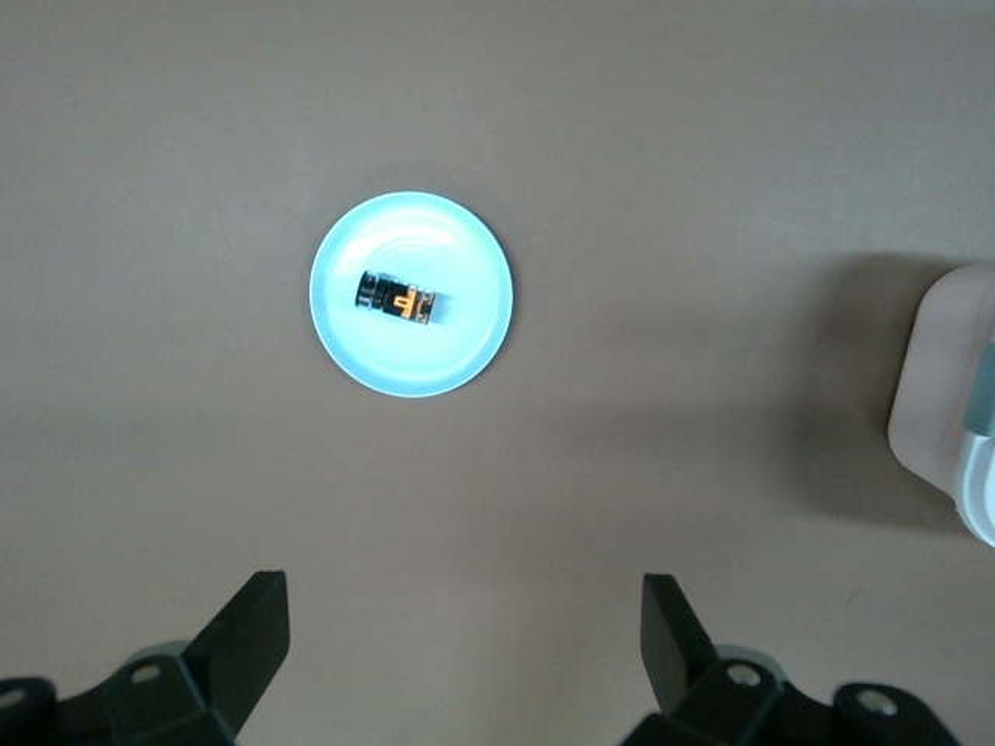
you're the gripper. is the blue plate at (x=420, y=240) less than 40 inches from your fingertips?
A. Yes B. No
A.
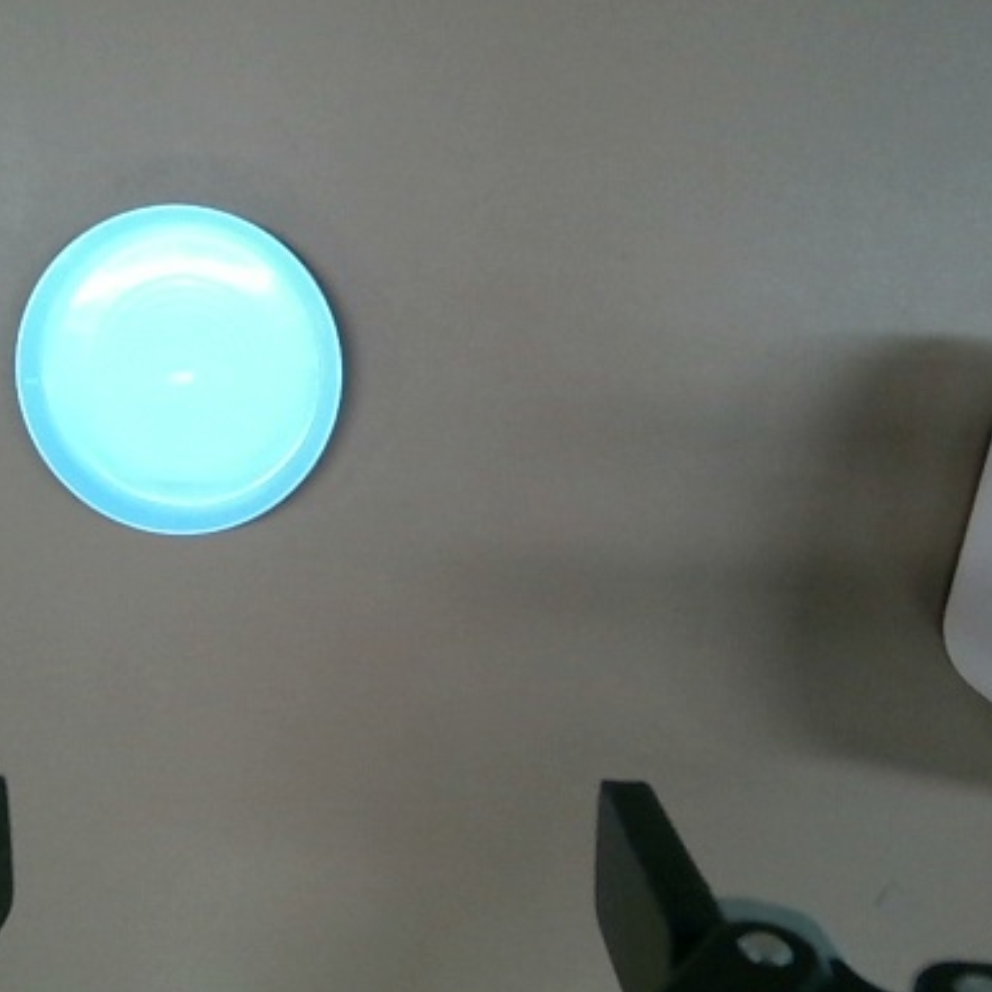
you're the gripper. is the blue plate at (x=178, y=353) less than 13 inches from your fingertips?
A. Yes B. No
B.
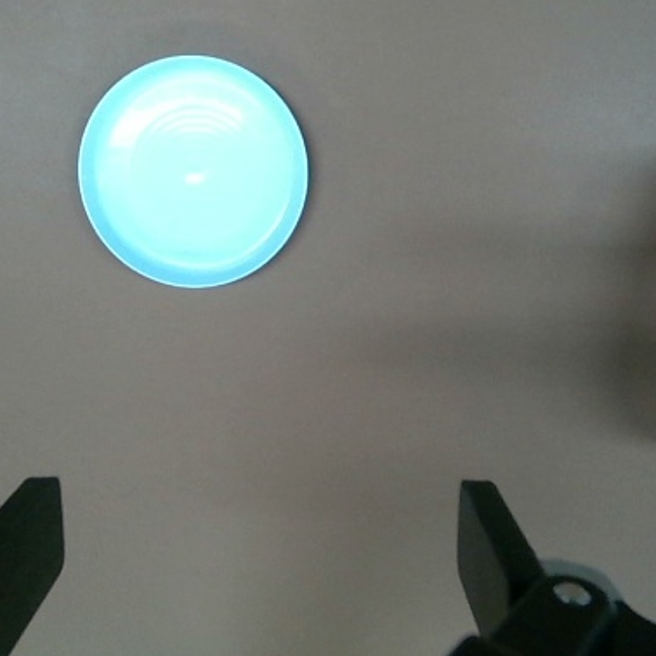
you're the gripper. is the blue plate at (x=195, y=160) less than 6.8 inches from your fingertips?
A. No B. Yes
A.
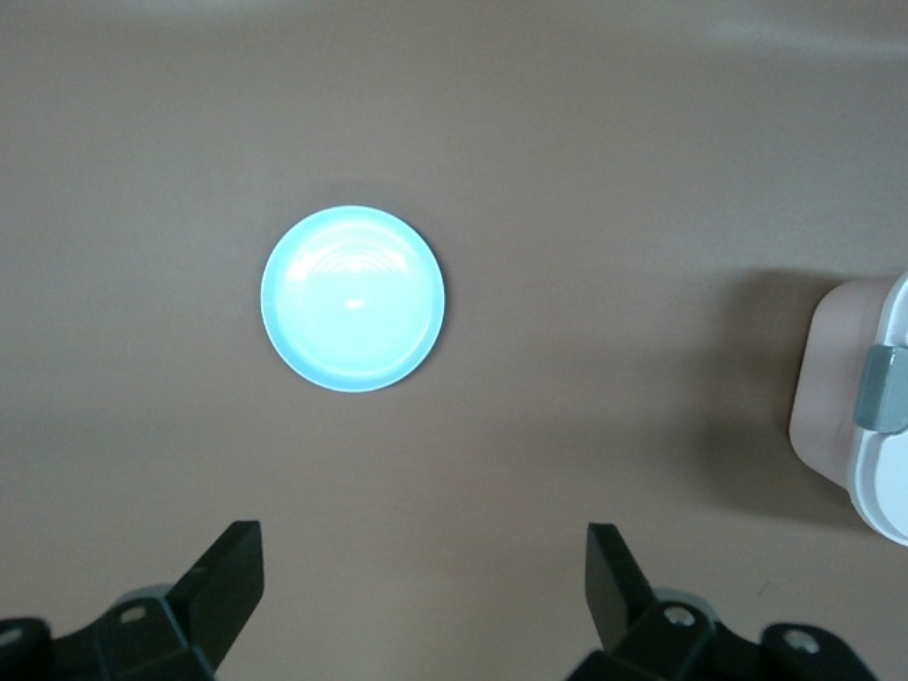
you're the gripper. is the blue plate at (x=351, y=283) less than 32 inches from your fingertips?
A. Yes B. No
A.
